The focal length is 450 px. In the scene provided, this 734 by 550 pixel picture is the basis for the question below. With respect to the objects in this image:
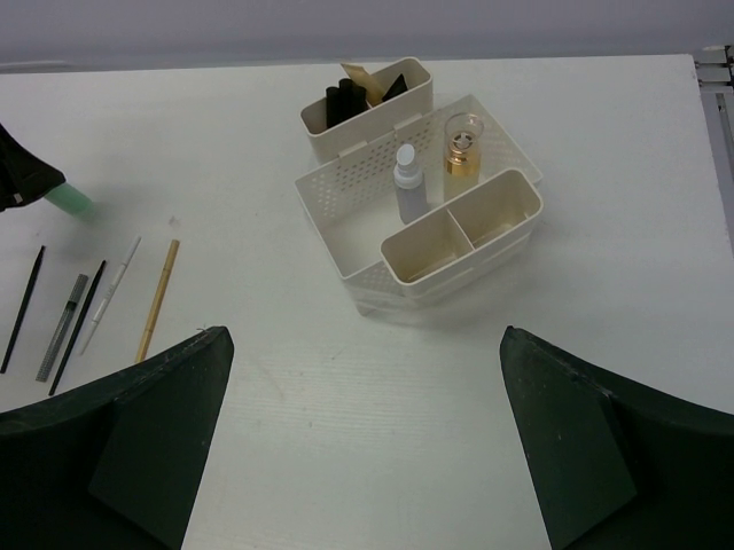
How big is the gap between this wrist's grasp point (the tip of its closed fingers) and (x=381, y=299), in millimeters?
269

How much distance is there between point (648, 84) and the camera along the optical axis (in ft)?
1.74

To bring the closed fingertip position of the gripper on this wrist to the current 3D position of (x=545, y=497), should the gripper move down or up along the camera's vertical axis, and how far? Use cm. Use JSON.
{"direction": "down", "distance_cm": 3.5}

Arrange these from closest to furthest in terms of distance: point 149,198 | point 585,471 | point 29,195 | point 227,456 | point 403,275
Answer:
point 585,471, point 403,275, point 227,456, point 29,195, point 149,198

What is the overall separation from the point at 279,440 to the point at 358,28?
52.1cm

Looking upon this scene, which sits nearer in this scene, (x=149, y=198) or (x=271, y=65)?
(x=149, y=198)

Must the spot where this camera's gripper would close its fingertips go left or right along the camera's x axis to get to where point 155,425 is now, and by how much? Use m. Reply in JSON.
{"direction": "left", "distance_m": 0.045}

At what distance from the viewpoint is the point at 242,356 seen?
0.47 meters

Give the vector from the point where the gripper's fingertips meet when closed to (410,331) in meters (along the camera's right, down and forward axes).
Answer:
(0.047, 0.038, 0.308)

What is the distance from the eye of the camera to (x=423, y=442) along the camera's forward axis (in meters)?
0.41

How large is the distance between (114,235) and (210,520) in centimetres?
35.6

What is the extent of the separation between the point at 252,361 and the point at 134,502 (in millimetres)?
390

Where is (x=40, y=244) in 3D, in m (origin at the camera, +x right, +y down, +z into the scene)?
(-0.413, -0.037, 0.573)

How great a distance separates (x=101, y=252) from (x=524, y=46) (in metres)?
0.60

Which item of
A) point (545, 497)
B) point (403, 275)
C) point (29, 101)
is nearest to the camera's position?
point (545, 497)

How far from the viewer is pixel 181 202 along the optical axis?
56.5cm

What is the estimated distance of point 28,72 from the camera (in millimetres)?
732

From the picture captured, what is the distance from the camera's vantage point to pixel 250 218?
1.773 feet

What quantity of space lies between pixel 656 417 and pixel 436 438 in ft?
1.20

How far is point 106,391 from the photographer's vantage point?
8.9cm

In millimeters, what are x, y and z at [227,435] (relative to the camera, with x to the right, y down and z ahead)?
(-133, 160, 443)

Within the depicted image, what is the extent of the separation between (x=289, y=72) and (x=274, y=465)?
1.653 feet

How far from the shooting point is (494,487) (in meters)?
0.39

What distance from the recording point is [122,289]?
528 mm

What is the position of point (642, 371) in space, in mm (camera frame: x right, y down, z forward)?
(256, 90, 408)

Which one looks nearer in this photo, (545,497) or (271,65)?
(545,497)

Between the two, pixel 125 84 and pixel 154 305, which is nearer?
pixel 154 305
